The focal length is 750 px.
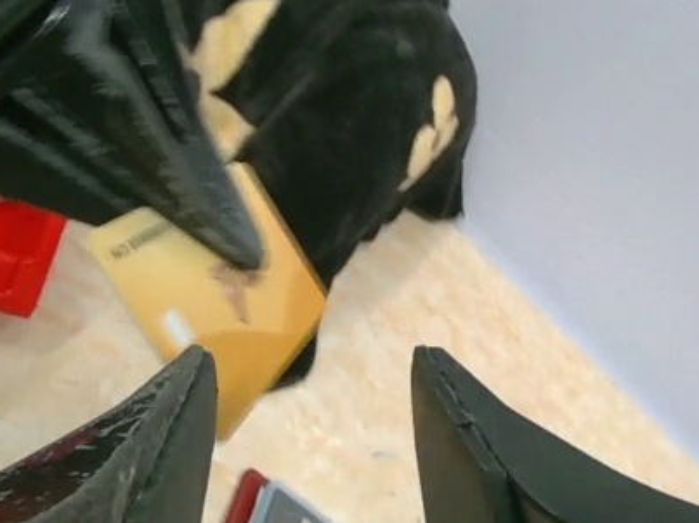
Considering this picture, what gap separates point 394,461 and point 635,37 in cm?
44.3

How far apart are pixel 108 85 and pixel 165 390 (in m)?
0.074

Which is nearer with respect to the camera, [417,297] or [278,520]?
[278,520]

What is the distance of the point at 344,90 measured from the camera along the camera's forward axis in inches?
19.09

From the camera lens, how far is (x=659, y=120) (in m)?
0.699

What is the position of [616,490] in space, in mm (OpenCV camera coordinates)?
(28, 24, 79)

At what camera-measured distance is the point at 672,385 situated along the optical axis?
0.798 m

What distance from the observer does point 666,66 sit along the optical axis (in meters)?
0.678

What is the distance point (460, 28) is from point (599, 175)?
199 mm

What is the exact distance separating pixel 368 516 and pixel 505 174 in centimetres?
42.8

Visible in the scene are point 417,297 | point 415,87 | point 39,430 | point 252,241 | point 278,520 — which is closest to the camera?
point 252,241

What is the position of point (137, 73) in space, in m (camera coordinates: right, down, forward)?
(-0.053, -0.047, 0.185)

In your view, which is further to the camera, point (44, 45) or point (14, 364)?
point (14, 364)

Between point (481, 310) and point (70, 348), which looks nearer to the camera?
point (70, 348)

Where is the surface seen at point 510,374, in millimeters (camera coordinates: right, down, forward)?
(144, 101, 673)

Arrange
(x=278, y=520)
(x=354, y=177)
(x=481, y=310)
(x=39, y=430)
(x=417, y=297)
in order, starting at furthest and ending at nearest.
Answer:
(x=481, y=310)
(x=417, y=297)
(x=354, y=177)
(x=278, y=520)
(x=39, y=430)

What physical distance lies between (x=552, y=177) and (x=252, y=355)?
61.5 cm

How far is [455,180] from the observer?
76.0 centimetres

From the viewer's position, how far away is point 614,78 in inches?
27.52

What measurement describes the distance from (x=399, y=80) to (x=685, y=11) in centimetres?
30.7

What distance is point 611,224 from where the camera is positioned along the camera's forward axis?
75.5 centimetres

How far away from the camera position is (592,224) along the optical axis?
2.499 feet

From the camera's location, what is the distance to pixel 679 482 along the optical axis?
2.443 ft
